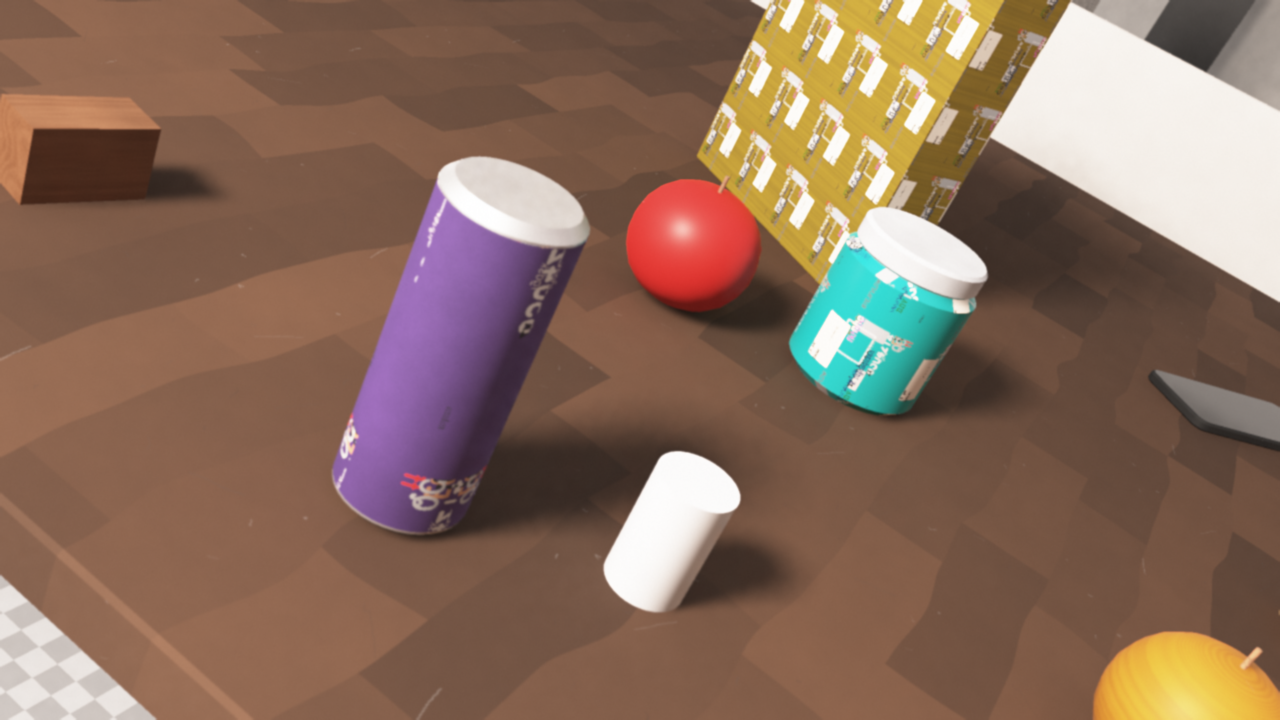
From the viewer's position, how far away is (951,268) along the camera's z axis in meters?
0.64

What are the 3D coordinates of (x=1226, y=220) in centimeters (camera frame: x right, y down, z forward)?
(68.9, -16.4, 138.3)

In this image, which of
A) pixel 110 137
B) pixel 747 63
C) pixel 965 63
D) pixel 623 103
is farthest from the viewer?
pixel 623 103

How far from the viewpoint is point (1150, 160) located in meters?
1.40

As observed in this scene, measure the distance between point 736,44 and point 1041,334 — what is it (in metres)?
0.56

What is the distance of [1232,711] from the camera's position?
0.45 m

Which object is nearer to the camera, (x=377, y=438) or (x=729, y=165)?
(x=377, y=438)

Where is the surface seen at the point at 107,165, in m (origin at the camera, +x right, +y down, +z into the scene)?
(-0.237, -0.087, 0.524)

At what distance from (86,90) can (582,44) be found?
534 mm

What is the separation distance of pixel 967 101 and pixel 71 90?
0.52 meters

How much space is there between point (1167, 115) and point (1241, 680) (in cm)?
108.6

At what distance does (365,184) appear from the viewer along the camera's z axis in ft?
2.15

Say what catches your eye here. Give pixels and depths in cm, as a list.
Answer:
- jar (887, 312): 64.0 cm
- cylinder (671, 531): 43.6 cm

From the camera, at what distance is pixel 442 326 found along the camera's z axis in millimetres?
386

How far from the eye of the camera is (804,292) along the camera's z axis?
79.2cm

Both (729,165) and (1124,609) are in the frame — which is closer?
(1124,609)

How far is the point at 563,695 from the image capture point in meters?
0.40

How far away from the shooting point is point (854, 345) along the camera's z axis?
0.65m
